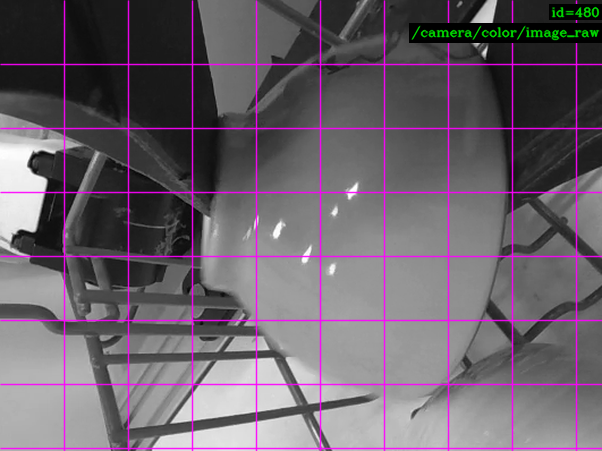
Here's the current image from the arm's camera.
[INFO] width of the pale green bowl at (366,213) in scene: 2.7 inches.
